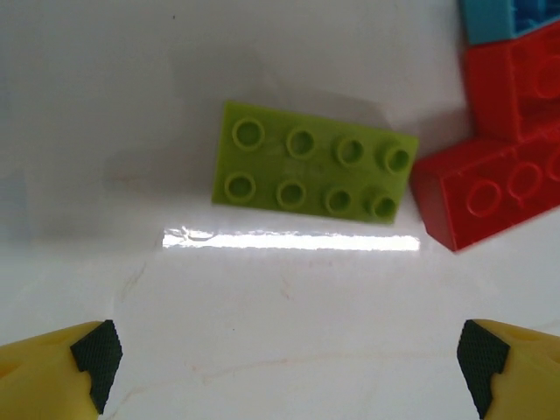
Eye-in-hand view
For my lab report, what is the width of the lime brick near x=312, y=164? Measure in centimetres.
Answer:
Approximately 3.0 cm.
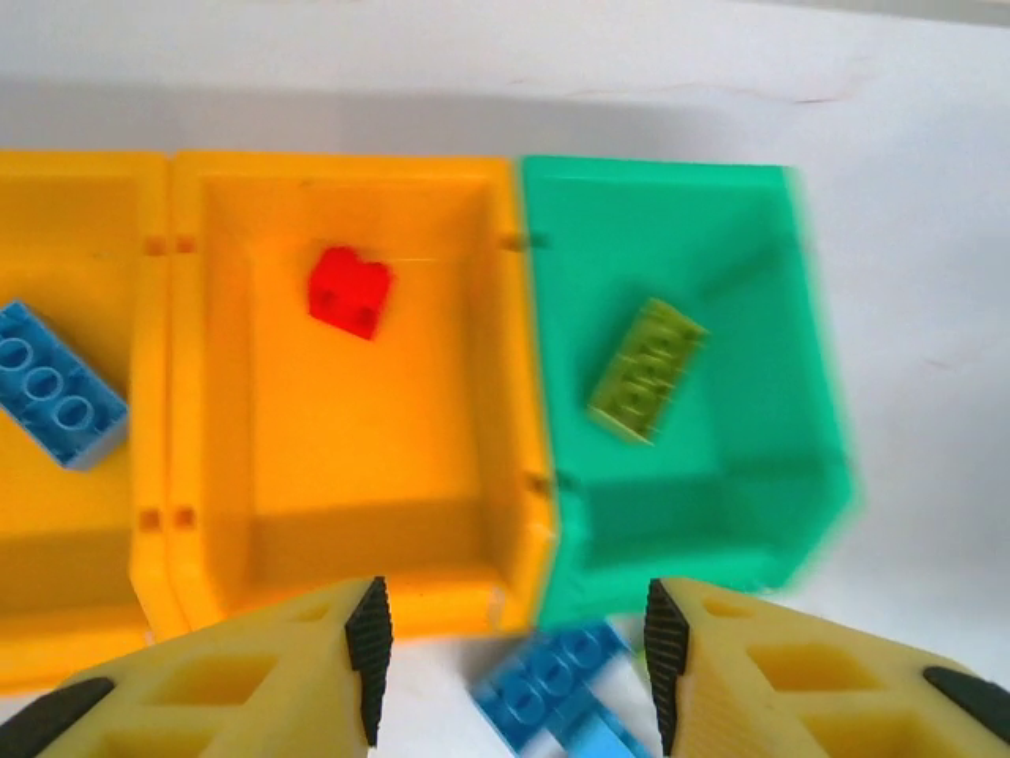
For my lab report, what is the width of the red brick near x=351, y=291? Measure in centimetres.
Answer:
Approximately 3.3 cm.
